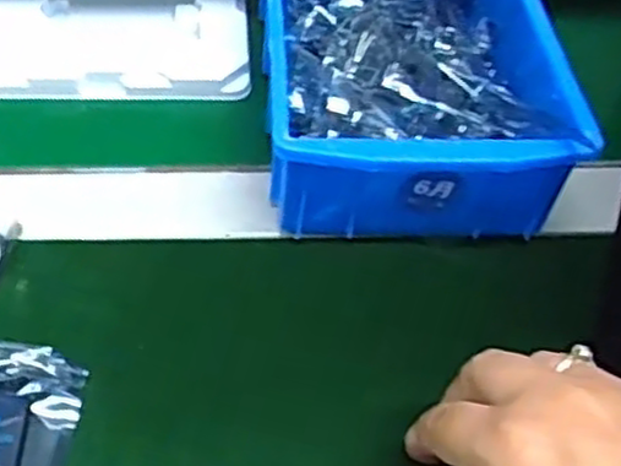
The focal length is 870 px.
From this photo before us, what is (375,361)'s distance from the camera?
36.8 centimetres

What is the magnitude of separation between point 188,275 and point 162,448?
84mm

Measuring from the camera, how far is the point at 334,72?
16.30 inches

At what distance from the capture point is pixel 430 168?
0.355 meters

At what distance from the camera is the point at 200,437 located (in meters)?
0.336

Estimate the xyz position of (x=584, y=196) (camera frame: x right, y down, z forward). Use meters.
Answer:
(0.134, -0.018, 0.445)

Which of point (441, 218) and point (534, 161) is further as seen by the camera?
point (441, 218)

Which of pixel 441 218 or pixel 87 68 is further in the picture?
pixel 87 68

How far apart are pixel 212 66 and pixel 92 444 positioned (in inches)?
8.49

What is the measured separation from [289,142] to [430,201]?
0.244 ft

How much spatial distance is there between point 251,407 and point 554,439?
0.435 ft

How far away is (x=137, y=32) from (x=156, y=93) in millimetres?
46

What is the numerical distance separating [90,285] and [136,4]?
0.196 meters

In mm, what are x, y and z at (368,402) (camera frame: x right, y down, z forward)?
(23, 68, 353)

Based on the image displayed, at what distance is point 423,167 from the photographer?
356 millimetres

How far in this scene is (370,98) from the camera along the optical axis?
0.400 metres

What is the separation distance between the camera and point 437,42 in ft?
1.415

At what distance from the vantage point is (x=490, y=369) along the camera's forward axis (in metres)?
0.295

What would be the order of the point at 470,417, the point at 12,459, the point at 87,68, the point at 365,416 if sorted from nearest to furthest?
the point at 470,417, the point at 12,459, the point at 365,416, the point at 87,68

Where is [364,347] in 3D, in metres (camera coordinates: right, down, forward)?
(0.022, 0.048, 0.372)

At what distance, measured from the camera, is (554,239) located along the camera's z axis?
416 millimetres

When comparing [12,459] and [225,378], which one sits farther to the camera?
[225,378]

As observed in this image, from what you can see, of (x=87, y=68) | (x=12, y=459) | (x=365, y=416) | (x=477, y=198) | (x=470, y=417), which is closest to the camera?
(x=470, y=417)
